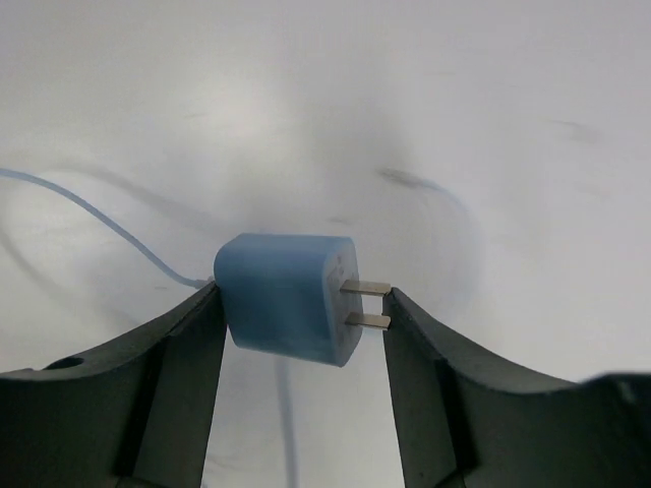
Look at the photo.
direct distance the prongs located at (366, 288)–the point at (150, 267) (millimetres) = 157
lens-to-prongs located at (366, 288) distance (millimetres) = 136
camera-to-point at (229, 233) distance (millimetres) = 246
